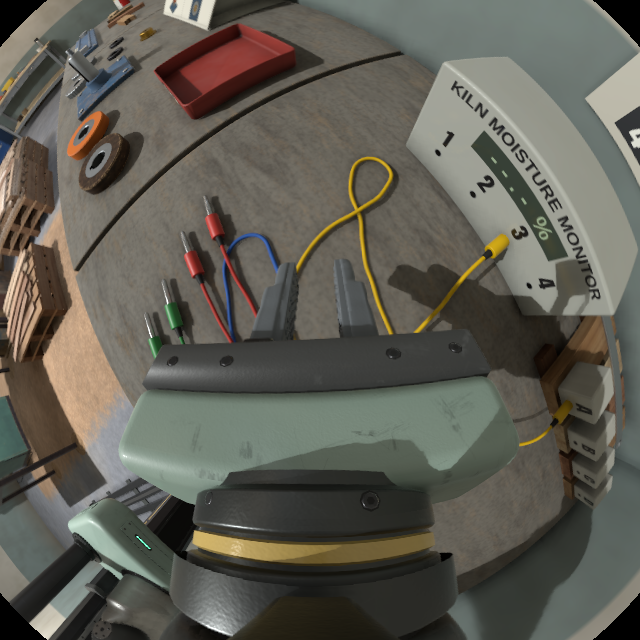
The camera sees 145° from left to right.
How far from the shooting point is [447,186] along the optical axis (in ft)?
0.723

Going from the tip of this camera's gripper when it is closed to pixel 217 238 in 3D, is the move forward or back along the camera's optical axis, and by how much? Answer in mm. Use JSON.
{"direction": "forward", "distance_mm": 67}

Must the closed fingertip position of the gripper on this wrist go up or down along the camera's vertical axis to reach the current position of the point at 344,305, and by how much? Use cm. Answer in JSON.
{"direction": "down", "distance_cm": 2.3}

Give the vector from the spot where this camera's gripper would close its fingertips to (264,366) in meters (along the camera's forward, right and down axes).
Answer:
(-0.090, -0.013, 0.043)

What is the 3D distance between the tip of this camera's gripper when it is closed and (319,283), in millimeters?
76

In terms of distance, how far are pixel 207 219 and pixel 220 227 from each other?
17mm

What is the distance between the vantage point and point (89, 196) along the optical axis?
24.3 cm

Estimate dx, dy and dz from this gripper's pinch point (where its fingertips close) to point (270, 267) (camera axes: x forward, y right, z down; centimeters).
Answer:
(7.6, -4.5, -2.1)

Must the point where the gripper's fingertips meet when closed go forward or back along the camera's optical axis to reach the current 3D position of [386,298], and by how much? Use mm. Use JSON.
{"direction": "forward", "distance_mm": 74}

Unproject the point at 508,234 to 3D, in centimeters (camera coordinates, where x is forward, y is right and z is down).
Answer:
(18.4, 17.9, -8.1)

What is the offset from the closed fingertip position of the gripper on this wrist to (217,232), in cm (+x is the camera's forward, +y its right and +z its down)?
(6.3, -9.8, -5.6)

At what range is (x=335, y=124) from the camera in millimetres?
233

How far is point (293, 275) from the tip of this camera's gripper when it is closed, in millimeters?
22

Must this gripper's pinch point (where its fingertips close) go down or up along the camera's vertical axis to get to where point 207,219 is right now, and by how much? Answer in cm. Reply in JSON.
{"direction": "up", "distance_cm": 7.2}

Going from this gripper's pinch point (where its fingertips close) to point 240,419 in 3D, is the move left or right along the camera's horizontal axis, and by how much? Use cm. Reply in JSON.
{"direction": "left", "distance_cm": 1.7}

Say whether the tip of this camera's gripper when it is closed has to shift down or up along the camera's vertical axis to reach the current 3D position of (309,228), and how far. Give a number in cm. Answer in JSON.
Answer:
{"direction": "up", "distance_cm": 6.0}

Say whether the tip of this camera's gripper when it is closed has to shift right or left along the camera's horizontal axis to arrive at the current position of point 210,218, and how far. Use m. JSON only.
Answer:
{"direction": "left", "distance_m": 0.107}

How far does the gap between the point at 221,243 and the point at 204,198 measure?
0.059 meters

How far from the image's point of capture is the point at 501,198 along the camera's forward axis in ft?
0.540
